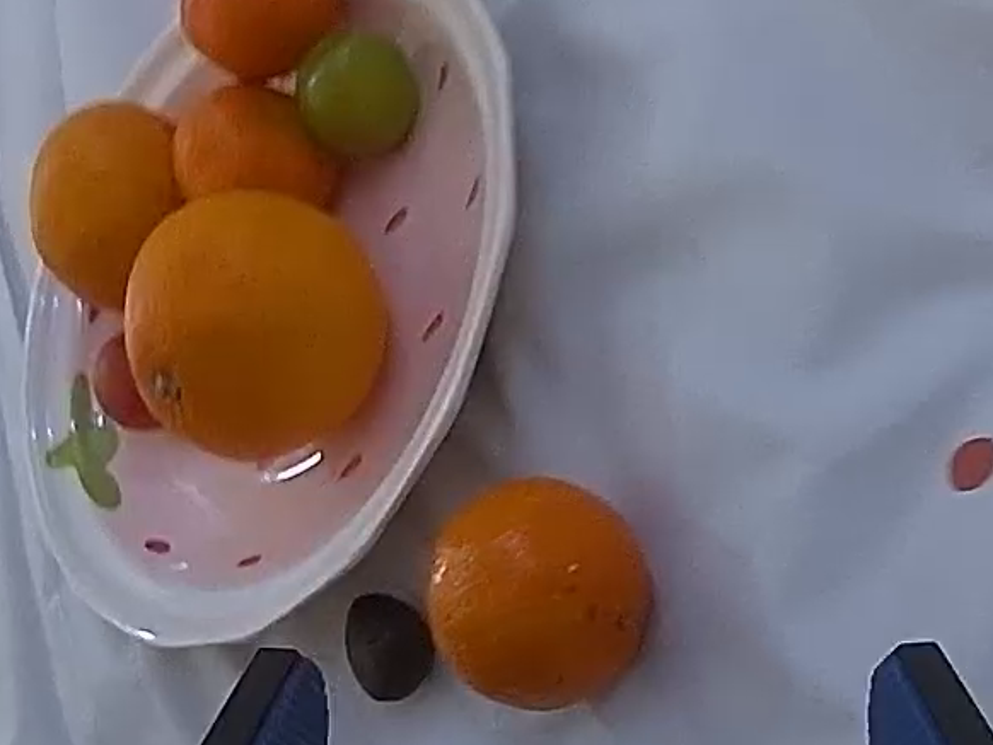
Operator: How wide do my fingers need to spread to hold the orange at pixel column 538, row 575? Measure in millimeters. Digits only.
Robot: 41
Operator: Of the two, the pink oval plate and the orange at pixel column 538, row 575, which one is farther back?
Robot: pink oval plate
